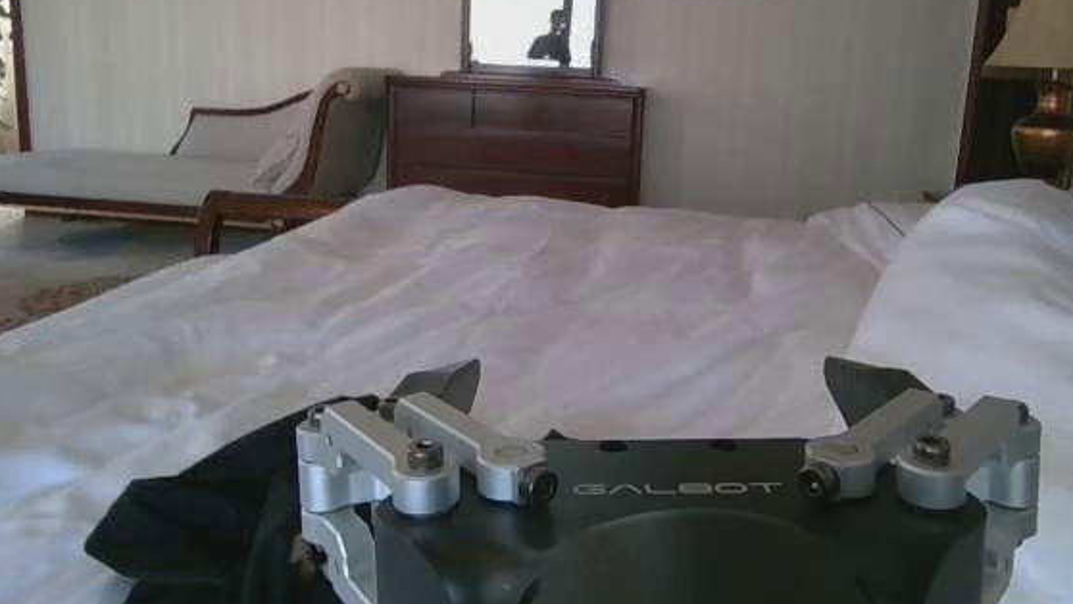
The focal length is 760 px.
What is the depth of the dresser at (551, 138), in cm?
336.4
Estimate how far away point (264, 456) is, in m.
0.57
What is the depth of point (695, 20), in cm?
364.5
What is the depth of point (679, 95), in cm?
370.6
